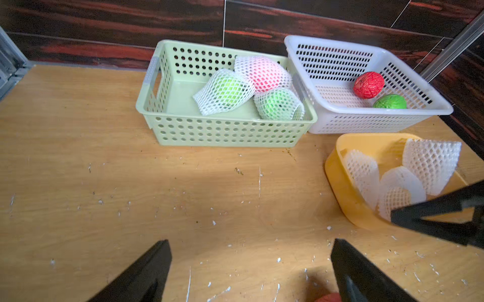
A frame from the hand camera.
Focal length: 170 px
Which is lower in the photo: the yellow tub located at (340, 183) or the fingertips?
The fingertips.
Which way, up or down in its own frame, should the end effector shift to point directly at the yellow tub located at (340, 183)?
Down.
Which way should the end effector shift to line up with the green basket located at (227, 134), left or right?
Left.
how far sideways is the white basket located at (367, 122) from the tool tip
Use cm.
24.8 cm right.
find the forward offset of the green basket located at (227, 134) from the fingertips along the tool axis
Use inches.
8.6 in.
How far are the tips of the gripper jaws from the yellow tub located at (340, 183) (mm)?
255 mm.
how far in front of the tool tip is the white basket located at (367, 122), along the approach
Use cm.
28.0 cm.
